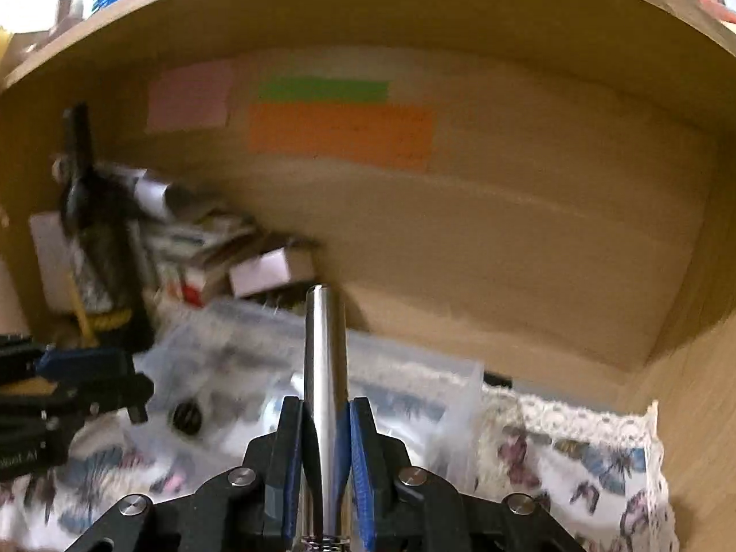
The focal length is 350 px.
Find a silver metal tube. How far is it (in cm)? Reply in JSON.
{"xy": [326, 513], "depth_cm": 9.0}
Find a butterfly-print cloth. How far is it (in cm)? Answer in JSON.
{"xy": [578, 472], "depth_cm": 24.6}
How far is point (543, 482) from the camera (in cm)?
24.3
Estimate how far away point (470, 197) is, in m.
0.310
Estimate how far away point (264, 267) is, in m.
0.363
